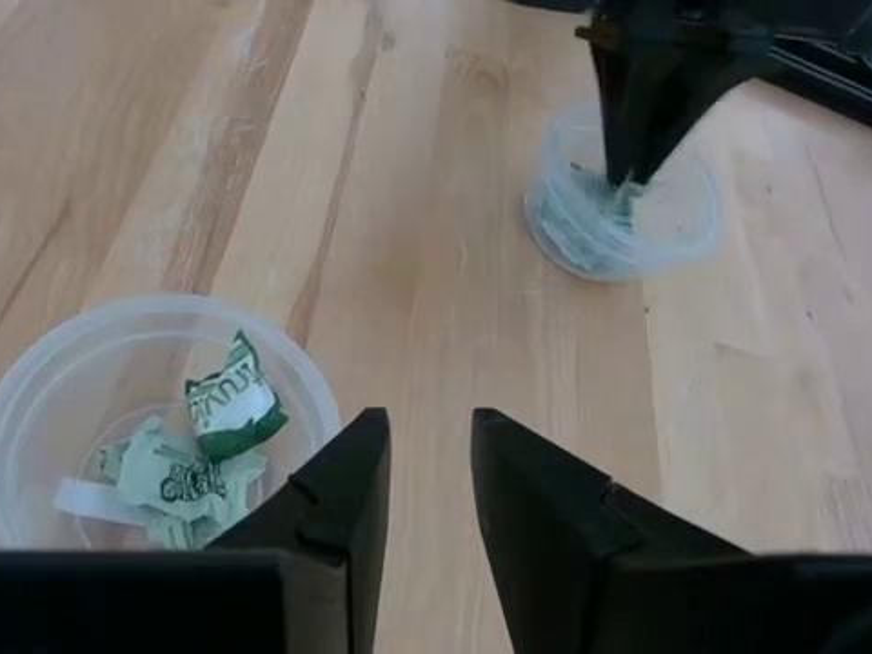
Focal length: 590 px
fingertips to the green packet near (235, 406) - 114 millimeters
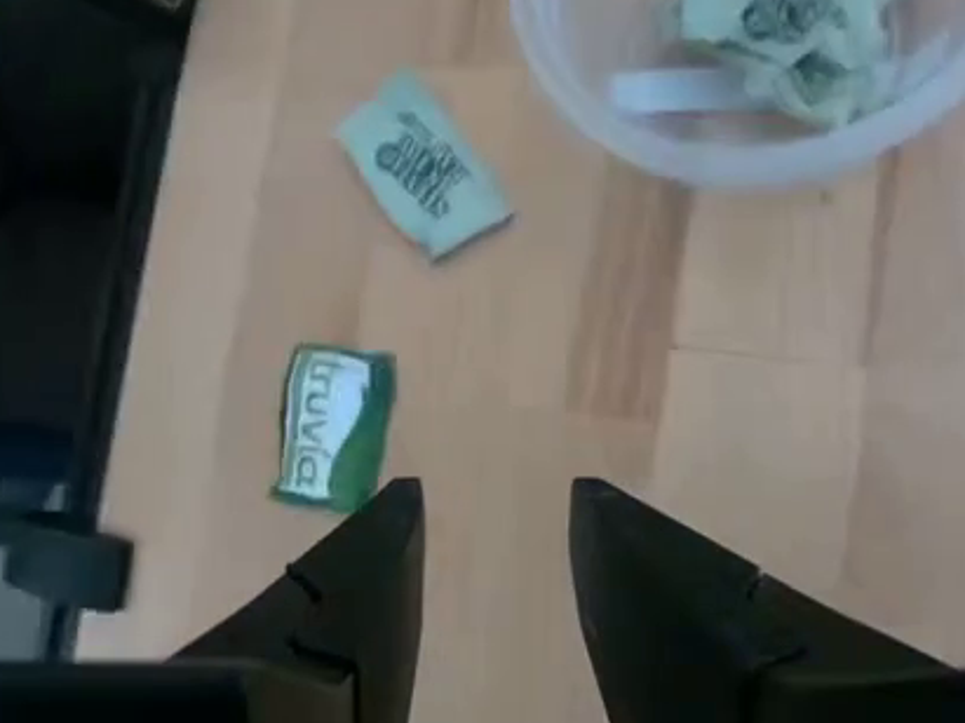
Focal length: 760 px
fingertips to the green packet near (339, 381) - 130 millimeters
